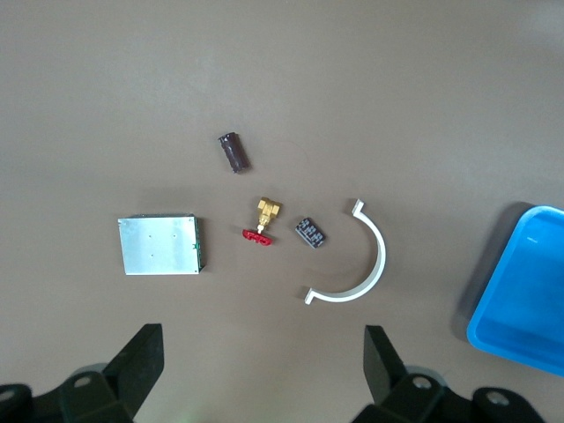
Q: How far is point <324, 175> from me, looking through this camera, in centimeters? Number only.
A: 56.8
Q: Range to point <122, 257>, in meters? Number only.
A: 0.576
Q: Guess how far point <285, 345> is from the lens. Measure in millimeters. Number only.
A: 631
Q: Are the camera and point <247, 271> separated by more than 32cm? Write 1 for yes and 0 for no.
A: 1
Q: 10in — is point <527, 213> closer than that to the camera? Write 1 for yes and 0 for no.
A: 0
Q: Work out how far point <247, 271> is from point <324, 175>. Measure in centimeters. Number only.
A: 21.6
